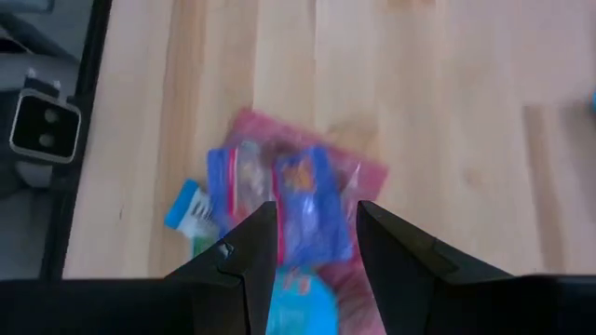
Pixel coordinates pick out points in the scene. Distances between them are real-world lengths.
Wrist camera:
- point (562, 267) to point (358, 93) dist: 6.1 inches
- distance point (512, 110) to point (511, 234): 3.0 inches
- estimated depth of point (271, 134): 8.3 inches
- dist point (427, 215) to point (529, 26): 5.6 inches
- camera-to-point (529, 26) distance: 7.7 inches
